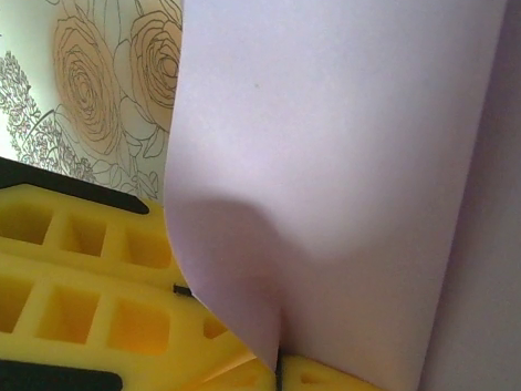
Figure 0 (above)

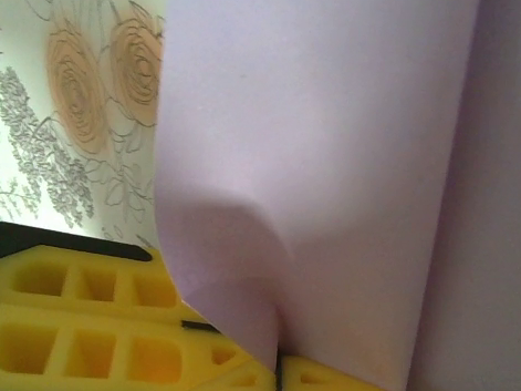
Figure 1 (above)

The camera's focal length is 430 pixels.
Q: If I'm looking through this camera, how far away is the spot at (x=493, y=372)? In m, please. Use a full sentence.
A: The camera is separated from the spot at (x=493, y=372) by 0.06 metres.
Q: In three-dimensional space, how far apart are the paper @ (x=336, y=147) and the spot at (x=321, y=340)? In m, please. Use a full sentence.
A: Taking depth into account, the paper @ (x=336, y=147) and the spot at (x=321, y=340) are 0.04 metres apart.
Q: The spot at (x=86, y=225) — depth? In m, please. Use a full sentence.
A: From where the picture was taken, the spot at (x=86, y=225) is about 0.17 metres away.
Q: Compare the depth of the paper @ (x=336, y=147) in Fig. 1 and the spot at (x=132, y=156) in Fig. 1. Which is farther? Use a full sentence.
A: When the paper @ (x=336, y=147) in Fig. 1 and the spot at (x=132, y=156) in Fig. 1 are compared by camera distance, the farther is the spot at (x=132, y=156) in Fig. 1.
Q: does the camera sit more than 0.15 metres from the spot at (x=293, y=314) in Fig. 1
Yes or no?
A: no
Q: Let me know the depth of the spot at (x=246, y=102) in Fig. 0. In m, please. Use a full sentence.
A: Looking through the camera, the spot at (x=246, y=102) in Fig. 0 is about 0.06 metres away.
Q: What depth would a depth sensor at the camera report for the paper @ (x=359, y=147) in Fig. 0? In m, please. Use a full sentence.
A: Relative to the camera, the paper @ (x=359, y=147) in Fig. 0 sits at a depth of 0.06 metres.
